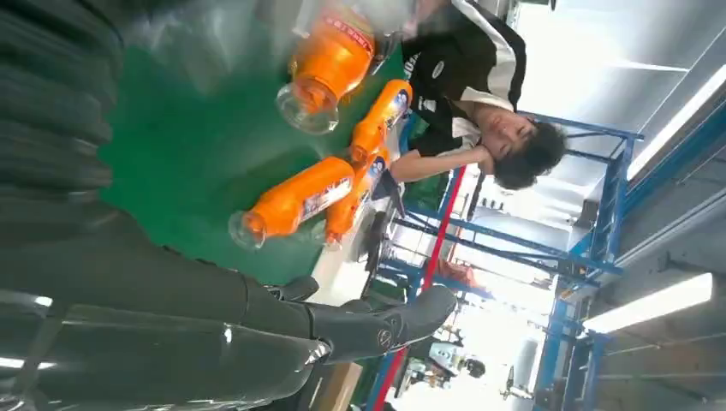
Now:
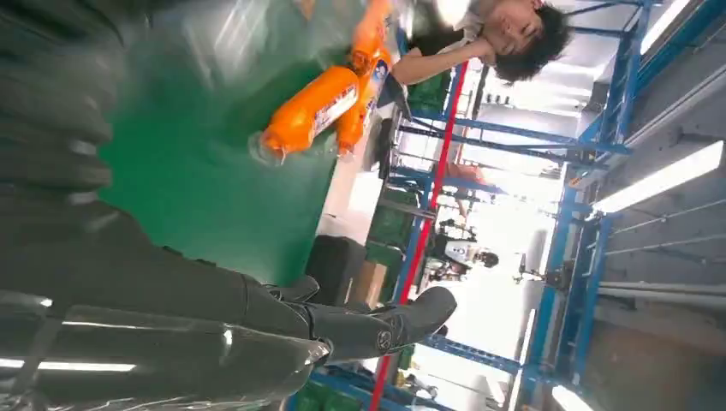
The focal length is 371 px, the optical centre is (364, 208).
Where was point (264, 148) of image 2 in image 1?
[244, 229]
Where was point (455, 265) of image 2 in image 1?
[438, 370]
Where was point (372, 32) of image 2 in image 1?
[373, 131]
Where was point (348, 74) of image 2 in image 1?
[343, 165]
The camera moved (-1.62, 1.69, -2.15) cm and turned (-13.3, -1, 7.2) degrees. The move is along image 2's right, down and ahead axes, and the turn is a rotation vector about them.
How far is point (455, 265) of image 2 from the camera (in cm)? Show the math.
In image 1: (438, 370)
Lens distortion: small
Corrected for the turn = (438, 370) rotated by (13.3, 1, -7.2) degrees = (453, 266)
Parallax in x = 453 - 455 = -2 px, too small to triangulate
Estimated depth ≈ 331.2 cm
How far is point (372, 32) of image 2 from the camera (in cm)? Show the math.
In image 1: (373, 131)
Lens distortion: small
Corrected for the turn = (373, 131) rotated by (13.3, 1, -7.2) degrees = (364, 34)
Parallax in x = 364 - 372 = -8 px, too small to triangulate
Estimated depth ≈ 81.5 cm
